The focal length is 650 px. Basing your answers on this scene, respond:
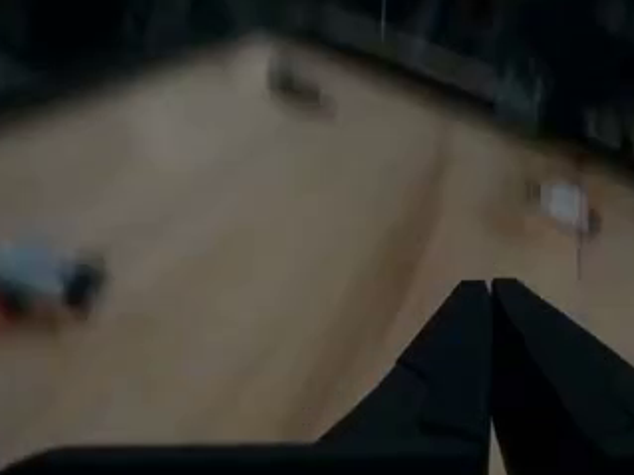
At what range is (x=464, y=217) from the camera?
47.6 cm

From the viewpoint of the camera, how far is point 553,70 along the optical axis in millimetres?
689

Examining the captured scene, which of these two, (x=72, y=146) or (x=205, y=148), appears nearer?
(x=72, y=146)

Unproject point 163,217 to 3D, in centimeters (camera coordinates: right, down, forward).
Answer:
(-8.4, -1.2, 38.5)

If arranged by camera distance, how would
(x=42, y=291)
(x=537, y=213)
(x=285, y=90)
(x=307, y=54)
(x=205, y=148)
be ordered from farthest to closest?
1. (x=307, y=54)
2. (x=285, y=90)
3. (x=537, y=213)
4. (x=205, y=148)
5. (x=42, y=291)

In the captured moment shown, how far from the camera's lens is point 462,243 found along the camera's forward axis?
44.3cm

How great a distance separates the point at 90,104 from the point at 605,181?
0.476m

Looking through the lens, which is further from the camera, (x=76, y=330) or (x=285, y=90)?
(x=285, y=90)

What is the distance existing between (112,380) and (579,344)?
0.784 ft

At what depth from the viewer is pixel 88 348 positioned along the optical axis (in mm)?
294

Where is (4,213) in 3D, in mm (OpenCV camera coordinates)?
(-155, -13, 356)

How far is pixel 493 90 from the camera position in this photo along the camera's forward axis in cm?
72.1

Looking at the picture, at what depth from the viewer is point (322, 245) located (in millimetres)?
400

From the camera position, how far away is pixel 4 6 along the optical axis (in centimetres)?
257.2

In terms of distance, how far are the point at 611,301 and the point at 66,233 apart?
0.341m

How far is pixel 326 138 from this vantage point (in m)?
0.534

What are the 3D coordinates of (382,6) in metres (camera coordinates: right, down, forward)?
(0.348, -1.229, 3.361)

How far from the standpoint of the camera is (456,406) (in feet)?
0.210

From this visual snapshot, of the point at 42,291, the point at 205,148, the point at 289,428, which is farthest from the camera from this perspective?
the point at 205,148

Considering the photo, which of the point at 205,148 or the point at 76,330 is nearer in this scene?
the point at 76,330

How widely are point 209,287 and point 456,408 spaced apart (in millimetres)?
288

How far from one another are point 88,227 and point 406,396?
1.056ft

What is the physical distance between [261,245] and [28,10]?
2.476m
